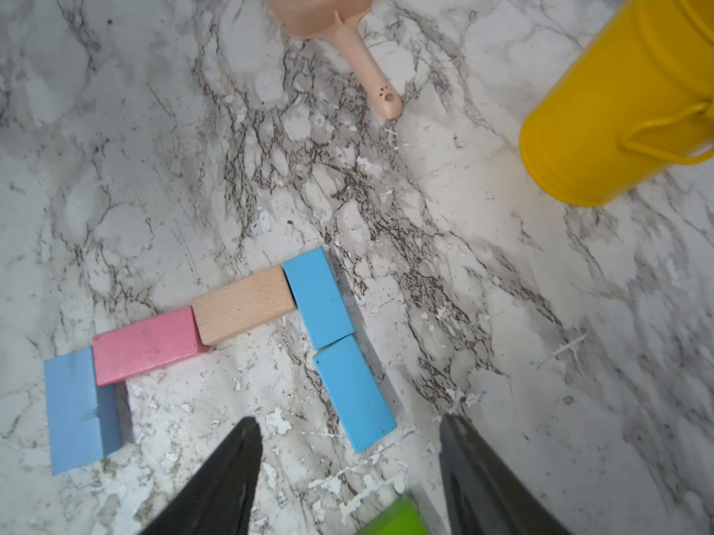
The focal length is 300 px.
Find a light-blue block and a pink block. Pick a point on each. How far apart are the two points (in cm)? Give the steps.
Light-blue block: pixel (367, 418), depth: about 17.9 cm
Pink block: pixel (155, 342), depth: about 18.4 cm
Offset in the image plane: about 13.6 cm
Depth offset = 18.4 - 17.9 = 0.5 cm
Total distance = sqrt(offset in the image plane^2 + depth offset^2) = sqrt(13.6^2 + 0.5^2) = 13.6 cm
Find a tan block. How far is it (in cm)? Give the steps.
Position in the image: (254, 299)
Edge pixels: (196, 324), (289, 287)
Size in the image = sqrt((289 - 196)^2 + (324 - 287)^2) = 100 px
Physical size: about 6.1 cm
Distance from the camera = focal length * physical size / size in the image = 300 * 6.1 / 100 = 18.3 cm
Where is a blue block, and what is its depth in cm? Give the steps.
Position in the image: (313, 286)
Edge pixels: (301, 255), (335, 341)
Size in the image = sqrt((335 - 301)^2 + (341 - 255)^2) = 92 px
Physical size: about 5.8 cm
Distance from the camera = focal length * physical size / size in the image = 300 * 5.8 / 92 = 18.9 cm
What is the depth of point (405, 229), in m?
0.224
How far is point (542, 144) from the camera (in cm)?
22.0
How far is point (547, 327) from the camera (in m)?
0.210
